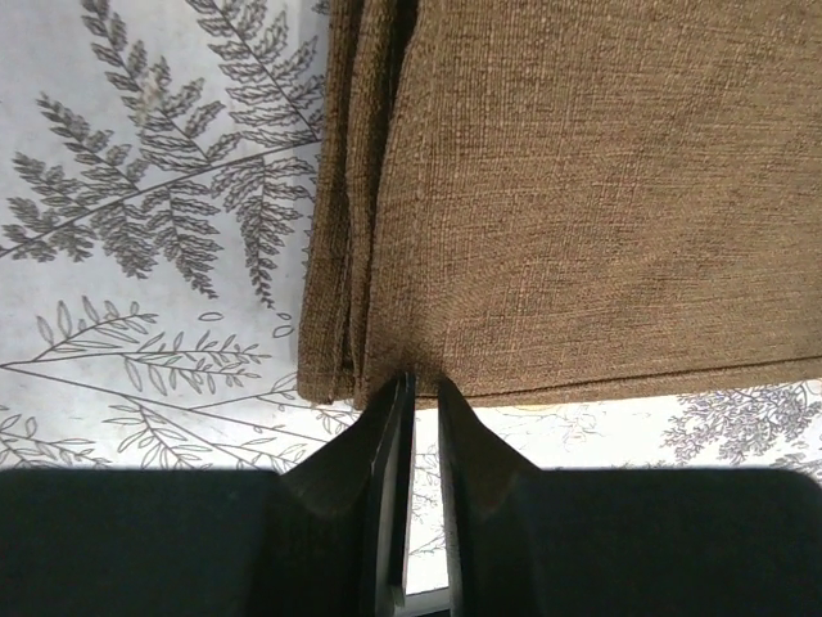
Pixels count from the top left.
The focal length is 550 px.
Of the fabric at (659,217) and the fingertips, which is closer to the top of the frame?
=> the fabric at (659,217)
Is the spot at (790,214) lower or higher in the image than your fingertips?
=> higher
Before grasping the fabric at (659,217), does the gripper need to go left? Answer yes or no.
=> no
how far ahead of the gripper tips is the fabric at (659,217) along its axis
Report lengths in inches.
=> 1.1
